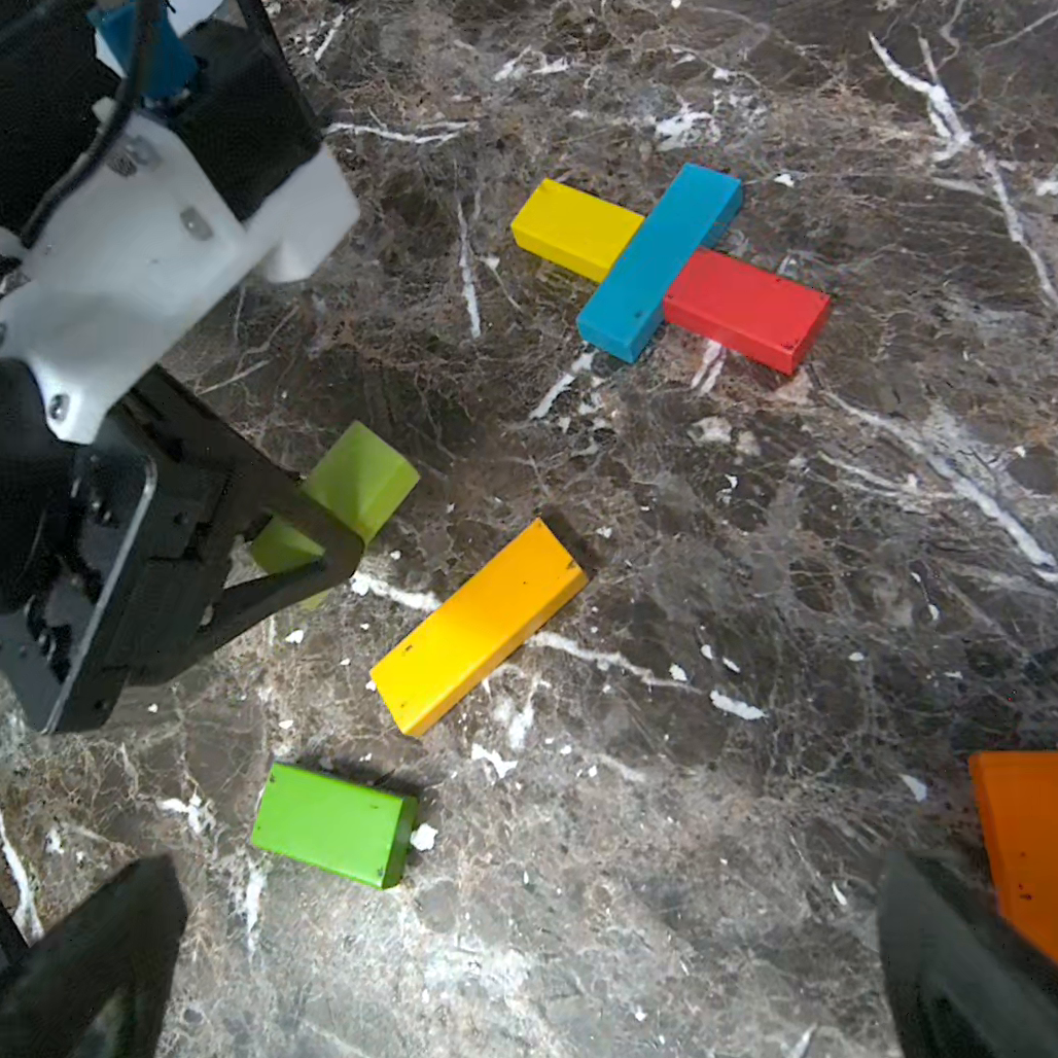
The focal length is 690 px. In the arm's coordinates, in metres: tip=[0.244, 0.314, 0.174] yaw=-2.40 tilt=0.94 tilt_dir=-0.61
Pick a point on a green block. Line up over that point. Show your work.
Green block: pixel (336, 824)
Where the gripper would land: (656, 871)
Gap right in the image ≈ -0.116 m
Gap up in the image ≈ 0.014 m
Image right, in the arm's axes = (cos(yaw), sin(yaw)) = (cos(-2.40), sin(-2.40)) = (-0.737, -0.675)
Image up, in the arm's axes = (-sin(yaw), cos(yaw)) = (0.675, -0.737)
Move = gap right * image right + gap up * image up = -0.116 * (-0.737, -0.675) + 0.014 * (0.675, -0.737) = (0.095, 0.068) m
Target = tip + move = (0.244, 0.314) + (0.095, 0.068) = (0.339, 0.382) m
Length of the move = sqrt(0.095^2 + 0.068^2) = 0.117 m
Lined up already (within 0.02 m)? 0.117 >= 0.02, so no
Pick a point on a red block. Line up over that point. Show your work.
Red block: pixel (734, 306)
Where the gripper would land: (656, 871)
Gap right in the image ≈ 0.049 m
Gap up in the image ≈ 0.196 m
Image right, in the arm's axes = (cos(yaw), sin(yaw)) = (cos(-2.40), sin(-2.40)) = (-0.737, -0.675)
Image up, in the arm's axes = (-sin(yaw), cos(yaw)) = (0.675, -0.737)
Move = gap right * image right + gap up * image up = 0.049 * (-0.737, -0.675) + 0.196 * (0.675, -0.737) = (0.096, -0.178) m
Target = tip + move = (0.244, 0.314) + (0.096, -0.178) = (0.340, 0.136) m
Length of the move = sqrt(0.096^2 + (-0.178)^2) = 0.202 m
Lined up already (within 0.02 m)? 0.202 >= 0.02, so no
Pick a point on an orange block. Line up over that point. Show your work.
Orange block: pixel (1043, 811)
Where the gripper would land: (656, 871)
Gap right in the image ≈ 0.113 m
Gap up in the image ≈ 0.017 m
Image right, in the arm's axes = (cos(yaw), sin(yaw)) = (cos(-2.40), sin(-2.40)) = (-0.737, -0.675)
Image up, in the arm's axes = (-sin(yaw), cos(yaw)) = (0.675, -0.737)
Move = gap right * image right + gap up * image up = 0.113 * (-0.737, -0.675) + 0.017 * (0.675, -0.737) = (-0.072, -0.089) m
Target = tip + move = (0.244, 0.314) + (-0.072, -0.089) = (0.172, 0.225) m
Length of the move = sqrt((-0.072)^2 + (-0.089)^2) = 0.114 m
Lined up already (within 0.02 m)? 0.114 >= 0.02, so no
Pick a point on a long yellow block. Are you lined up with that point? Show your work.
Long yellow block: pixel (494, 614)
Where the gripper would land: (656, 871)
Gap right in the image ≈ -0.054 m
Gap up in the image ≈ 0.083 m
Image right, in the arm's axes = (cos(yaw), sin(yaw)) = (cos(-2.40), sin(-2.40)) = (-0.737, -0.675)
Image up, in the arm's axes = (-sin(yaw), cos(yaw)) = (0.675, -0.737)
Move = gap right * image right + gap up * image up = -0.054 * (-0.737, -0.675) + 0.083 * (0.675, -0.737) = (0.096, -0.025) m
Target = tip + move = (0.244, 0.314) + (0.096, -0.025) = (0.340, 0.289) m
Length of the move = sqrt(0.096^2 + (-0.025)^2) = 0.099 m
Lined up (within 0.02 m)? 0.099 >= 0.02, so no
